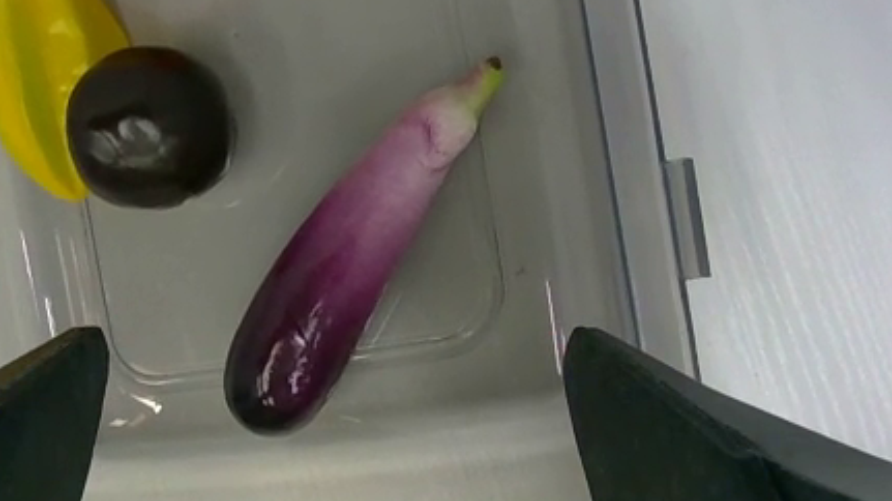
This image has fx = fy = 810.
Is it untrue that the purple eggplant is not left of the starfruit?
no
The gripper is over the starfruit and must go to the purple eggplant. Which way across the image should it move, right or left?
right
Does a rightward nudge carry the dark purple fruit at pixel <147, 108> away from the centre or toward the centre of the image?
toward the centre
